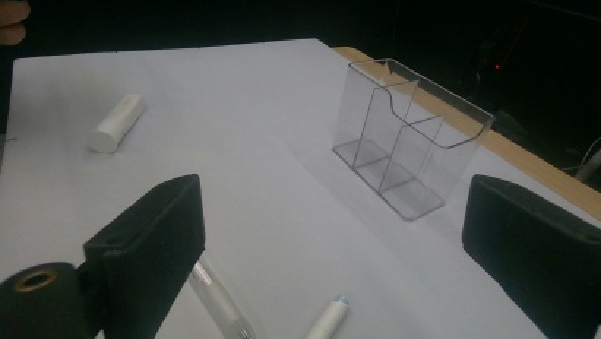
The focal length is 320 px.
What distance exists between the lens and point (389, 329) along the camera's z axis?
0.216 metres

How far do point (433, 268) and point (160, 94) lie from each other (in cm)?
37.7

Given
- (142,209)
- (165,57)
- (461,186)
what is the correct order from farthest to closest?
(165,57), (461,186), (142,209)

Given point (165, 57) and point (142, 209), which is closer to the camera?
point (142, 209)

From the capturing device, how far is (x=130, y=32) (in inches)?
29.06

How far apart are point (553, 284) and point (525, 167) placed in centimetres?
43.8

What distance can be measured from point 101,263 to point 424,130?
29.6 centimetres

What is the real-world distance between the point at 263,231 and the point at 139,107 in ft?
0.724

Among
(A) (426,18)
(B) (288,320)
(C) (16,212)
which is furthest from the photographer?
(A) (426,18)

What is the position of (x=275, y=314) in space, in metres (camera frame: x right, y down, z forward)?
(-0.017, 0.098, 0.213)

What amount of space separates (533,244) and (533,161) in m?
0.462

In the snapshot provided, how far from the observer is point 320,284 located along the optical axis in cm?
23.6

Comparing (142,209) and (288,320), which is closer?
(142,209)

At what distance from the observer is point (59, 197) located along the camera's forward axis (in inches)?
10.38

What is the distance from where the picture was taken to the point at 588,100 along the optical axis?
57.66 inches

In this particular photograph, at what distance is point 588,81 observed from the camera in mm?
1455

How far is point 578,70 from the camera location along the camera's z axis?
1.486 metres

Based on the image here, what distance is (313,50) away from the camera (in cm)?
62.6

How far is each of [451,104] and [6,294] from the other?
0.309m

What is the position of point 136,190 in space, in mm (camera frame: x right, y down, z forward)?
(-146, 19, 282)

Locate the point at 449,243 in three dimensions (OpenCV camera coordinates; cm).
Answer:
(13.4, 6.6, 28.4)

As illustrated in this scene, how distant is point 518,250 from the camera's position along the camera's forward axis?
0.076 m

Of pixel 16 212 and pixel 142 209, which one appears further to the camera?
pixel 16 212
